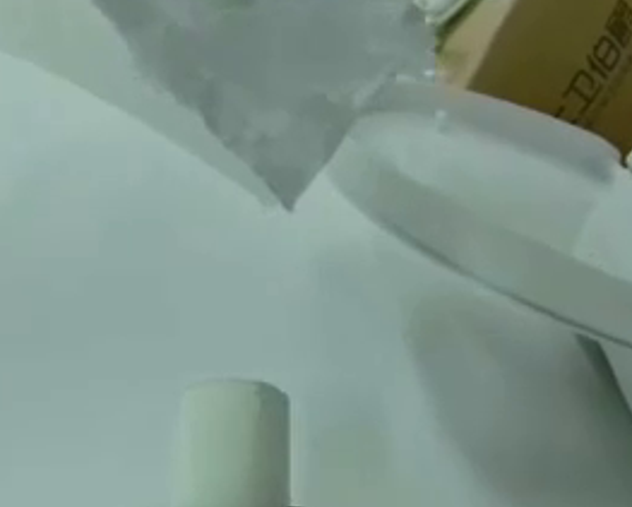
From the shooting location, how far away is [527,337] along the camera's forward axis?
40.9cm

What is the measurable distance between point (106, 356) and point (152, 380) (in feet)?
0.119

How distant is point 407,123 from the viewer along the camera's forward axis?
1.604 feet

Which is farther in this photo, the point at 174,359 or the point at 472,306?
the point at 472,306

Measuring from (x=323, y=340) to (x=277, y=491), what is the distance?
22.3cm

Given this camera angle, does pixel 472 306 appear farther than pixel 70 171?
Yes

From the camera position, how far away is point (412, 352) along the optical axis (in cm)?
35.0

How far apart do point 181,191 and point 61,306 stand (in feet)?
0.707

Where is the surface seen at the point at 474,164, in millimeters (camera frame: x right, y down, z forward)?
(195, -111, 459)

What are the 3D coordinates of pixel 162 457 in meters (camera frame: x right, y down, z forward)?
(-0.085, 0.118, 0.174)

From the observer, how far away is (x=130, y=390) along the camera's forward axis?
0.648 feet

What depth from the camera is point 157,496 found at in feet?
0.510

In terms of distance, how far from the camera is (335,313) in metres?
0.352

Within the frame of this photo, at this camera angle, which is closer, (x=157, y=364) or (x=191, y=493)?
(x=191, y=493)

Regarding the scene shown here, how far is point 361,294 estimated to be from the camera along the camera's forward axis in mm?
384

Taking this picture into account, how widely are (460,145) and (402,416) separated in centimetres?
35.3

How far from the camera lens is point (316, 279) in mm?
375

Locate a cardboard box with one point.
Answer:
(587, 13)
